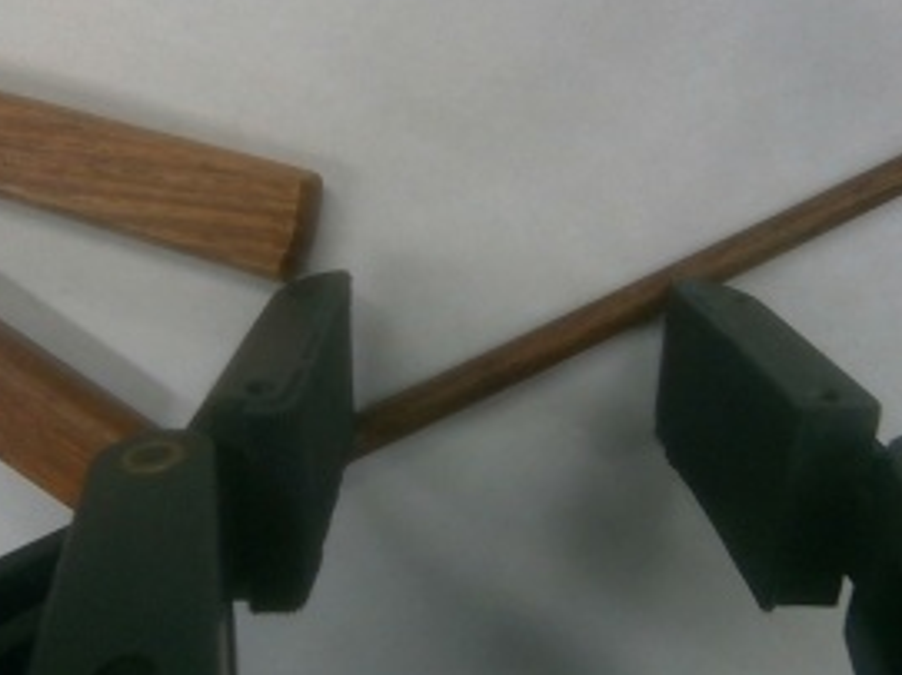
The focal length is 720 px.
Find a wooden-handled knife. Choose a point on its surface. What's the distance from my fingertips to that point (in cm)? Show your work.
Where the fingertips would meet: pixel (498, 335), depth ~ 11.2 cm
Wooden-handled knife: pixel (221, 204), depth ~ 10.1 cm
Ahead = object depth - fingertip depth = 10.1 - 11.2 = -1.1 cm
Right of the fingertips ~ -4.0 cm
Down from the fingertips ~ -1.9 cm
Distance = sqrt(ahead**2 + right**2 + down**2) = sqrt((-1.1)**2 + (-4.0)**2 + (-1.9)**2) = 4.6 cm
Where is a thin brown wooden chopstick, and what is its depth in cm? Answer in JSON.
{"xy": [474, 380], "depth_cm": 10.9}
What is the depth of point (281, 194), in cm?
10.1
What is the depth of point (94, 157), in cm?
10.0
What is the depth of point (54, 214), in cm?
11.2
